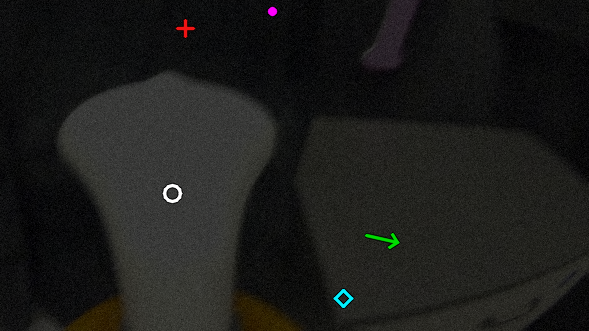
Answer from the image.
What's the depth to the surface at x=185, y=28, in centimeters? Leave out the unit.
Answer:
16.2
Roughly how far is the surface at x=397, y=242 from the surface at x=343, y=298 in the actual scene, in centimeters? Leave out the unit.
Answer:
7.7
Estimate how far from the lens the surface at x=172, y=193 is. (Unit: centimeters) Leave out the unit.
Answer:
11.7
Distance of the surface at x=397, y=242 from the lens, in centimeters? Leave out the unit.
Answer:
26.4
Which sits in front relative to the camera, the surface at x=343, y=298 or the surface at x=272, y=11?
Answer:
surface at x=272, y=11
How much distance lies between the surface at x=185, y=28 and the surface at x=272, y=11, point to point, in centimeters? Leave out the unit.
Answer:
5.1
